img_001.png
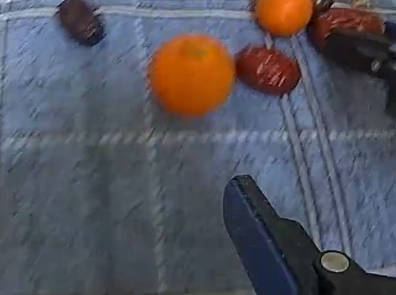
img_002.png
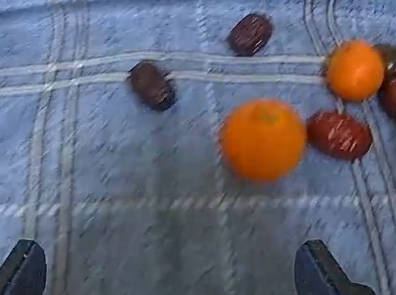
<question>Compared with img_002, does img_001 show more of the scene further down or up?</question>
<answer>down</answer>
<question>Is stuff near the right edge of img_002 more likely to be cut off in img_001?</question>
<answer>no</answer>
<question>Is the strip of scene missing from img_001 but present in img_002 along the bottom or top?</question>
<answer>top</answer>
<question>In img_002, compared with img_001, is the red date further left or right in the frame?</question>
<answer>right</answer>
